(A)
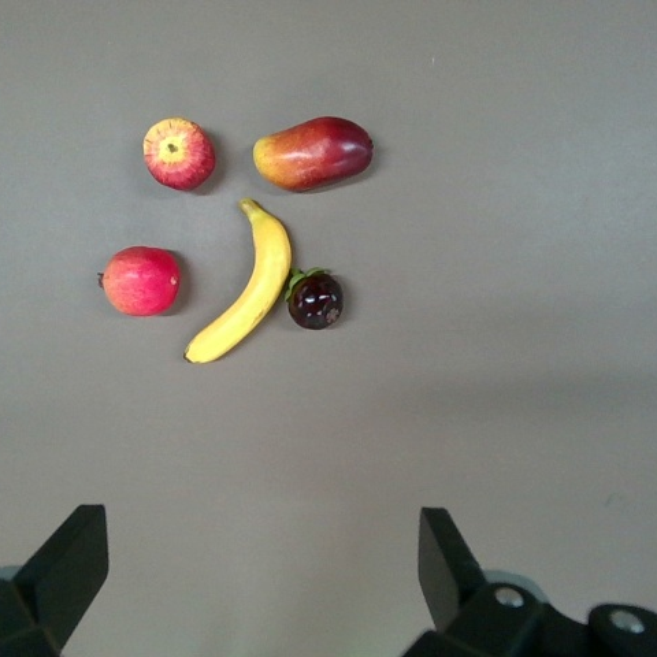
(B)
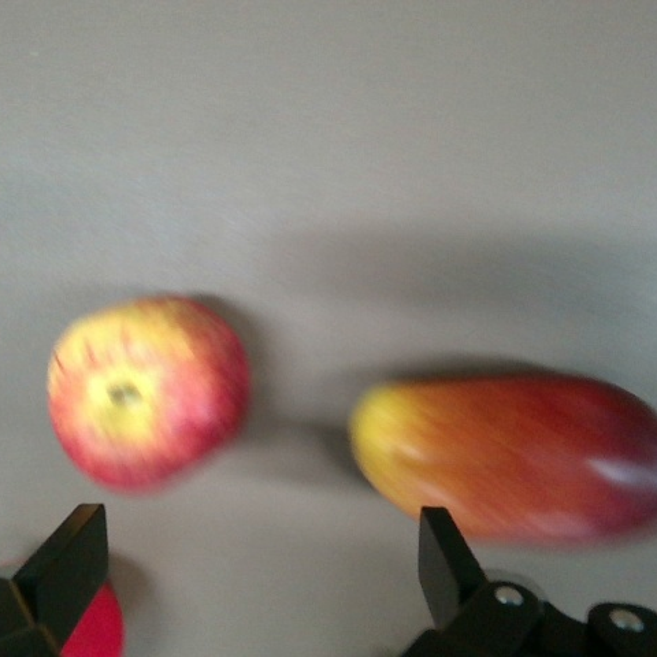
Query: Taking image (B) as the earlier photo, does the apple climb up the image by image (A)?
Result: Yes.
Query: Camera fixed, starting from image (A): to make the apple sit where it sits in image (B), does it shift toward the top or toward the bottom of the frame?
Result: Toward the bottom.
